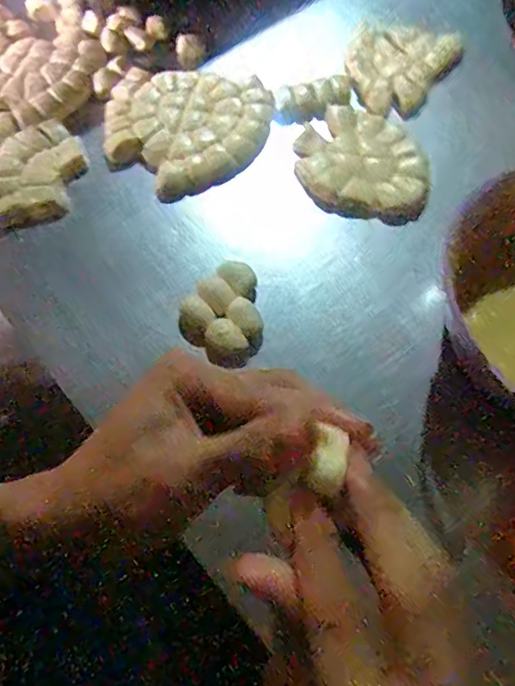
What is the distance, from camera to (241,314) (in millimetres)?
578

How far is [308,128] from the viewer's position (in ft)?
2.22

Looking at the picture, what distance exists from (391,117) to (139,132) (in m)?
0.34

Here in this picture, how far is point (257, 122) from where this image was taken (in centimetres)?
68.6

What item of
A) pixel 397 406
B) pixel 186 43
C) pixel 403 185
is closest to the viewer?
pixel 397 406

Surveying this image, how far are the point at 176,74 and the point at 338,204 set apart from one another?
0.962 ft

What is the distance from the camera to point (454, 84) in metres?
0.70

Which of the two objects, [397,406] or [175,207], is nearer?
[397,406]

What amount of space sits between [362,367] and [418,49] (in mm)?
481

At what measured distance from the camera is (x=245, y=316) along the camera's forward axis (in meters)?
0.58

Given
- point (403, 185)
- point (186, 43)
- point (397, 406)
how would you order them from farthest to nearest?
1. point (186, 43)
2. point (403, 185)
3. point (397, 406)

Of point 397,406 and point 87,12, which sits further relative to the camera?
point 87,12

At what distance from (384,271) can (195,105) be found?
0.34 meters

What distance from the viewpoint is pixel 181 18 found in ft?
2.42

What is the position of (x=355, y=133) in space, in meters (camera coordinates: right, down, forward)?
(0.130, -0.277, 0.671)

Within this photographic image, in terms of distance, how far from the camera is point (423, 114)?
0.69 m

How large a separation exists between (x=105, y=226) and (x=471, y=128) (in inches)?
19.83

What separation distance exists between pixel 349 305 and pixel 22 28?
0.62 metres

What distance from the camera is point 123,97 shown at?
26.40 inches

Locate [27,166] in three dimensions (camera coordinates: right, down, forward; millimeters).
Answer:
(-287, -221, 636)

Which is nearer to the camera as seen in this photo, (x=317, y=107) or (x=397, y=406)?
(x=397, y=406)

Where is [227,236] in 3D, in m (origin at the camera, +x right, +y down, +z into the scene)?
(-0.037, -0.133, 0.639)

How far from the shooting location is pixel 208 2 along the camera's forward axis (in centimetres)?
75.5
